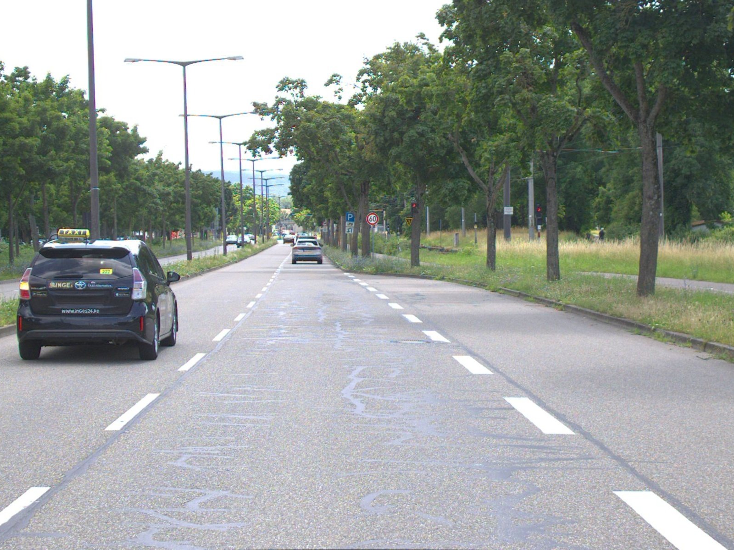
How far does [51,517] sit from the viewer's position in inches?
345

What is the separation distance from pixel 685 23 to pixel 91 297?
52.2 feet

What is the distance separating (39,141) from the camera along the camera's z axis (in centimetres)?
6766

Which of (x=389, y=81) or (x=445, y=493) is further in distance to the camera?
(x=389, y=81)

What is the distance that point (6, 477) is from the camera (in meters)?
10.1

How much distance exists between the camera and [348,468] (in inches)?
422

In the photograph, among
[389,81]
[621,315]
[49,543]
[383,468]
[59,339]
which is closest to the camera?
[49,543]

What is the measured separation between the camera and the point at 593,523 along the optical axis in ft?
28.7

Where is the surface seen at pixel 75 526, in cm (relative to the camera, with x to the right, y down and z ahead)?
(-158, 136, 852)

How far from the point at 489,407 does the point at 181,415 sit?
294 cm

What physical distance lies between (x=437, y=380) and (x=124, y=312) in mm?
3977

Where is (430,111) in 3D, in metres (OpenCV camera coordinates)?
(2.72, -6.94, 67.22)

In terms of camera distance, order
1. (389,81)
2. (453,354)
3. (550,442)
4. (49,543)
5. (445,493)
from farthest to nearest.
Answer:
(389,81)
(453,354)
(550,442)
(445,493)
(49,543)

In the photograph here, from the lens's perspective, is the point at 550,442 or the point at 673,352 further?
the point at 673,352

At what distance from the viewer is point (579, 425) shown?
13449mm

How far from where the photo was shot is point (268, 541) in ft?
26.5

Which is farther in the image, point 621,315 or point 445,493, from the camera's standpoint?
point 621,315

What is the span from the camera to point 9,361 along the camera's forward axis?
1992 cm

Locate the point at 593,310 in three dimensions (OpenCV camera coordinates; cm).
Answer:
(485, 75, 3367)

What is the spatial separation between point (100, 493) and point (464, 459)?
282cm

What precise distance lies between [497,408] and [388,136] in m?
52.5

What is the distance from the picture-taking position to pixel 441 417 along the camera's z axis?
1392 centimetres

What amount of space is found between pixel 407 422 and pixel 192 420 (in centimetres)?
184
